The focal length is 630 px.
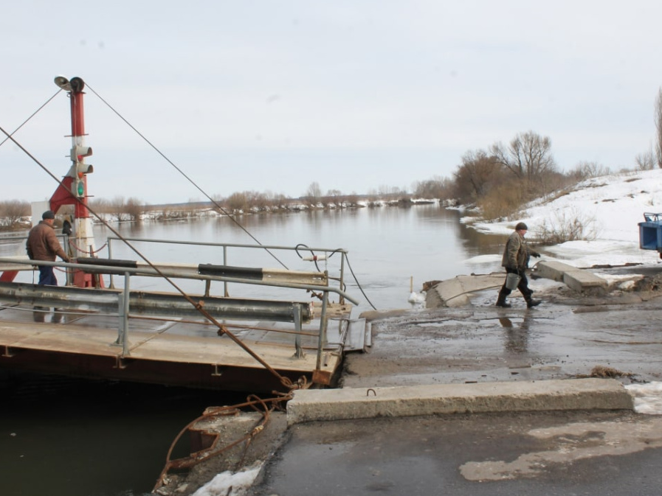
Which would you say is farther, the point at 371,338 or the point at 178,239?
the point at 178,239

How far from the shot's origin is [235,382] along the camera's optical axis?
24.4 feet

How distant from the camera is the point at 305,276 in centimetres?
1017

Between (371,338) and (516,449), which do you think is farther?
(371,338)

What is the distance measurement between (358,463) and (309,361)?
274 cm

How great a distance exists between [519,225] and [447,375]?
5907 millimetres

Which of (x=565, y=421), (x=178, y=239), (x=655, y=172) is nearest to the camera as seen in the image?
(x=565, y=421)

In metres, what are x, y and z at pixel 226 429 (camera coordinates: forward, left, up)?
(5.70, 0.94, -1.64)

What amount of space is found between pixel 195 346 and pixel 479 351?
12.3 ft

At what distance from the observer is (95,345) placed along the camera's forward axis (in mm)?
7507

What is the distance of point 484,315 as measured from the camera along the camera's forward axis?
1171 centimetres

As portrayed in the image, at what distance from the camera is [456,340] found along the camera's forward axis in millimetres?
9523

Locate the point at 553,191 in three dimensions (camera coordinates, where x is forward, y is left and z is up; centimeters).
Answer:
(6220, -2171, 546)

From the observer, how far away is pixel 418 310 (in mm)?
12960

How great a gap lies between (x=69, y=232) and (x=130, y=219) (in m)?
60.9

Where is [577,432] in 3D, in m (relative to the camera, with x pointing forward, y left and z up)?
(4.91, -1.89, -1.42)

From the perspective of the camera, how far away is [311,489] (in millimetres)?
4201

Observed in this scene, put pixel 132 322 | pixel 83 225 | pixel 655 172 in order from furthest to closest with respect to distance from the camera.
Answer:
pixel 655 172 → pixel 83 225 → pixel 132 322

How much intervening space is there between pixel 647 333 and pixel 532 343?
1864 millimetres

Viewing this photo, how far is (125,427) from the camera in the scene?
25.6ft

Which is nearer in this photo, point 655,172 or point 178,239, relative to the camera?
point 178,239

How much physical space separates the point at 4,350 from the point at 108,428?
1548 millimetres

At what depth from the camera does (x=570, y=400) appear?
5.42m
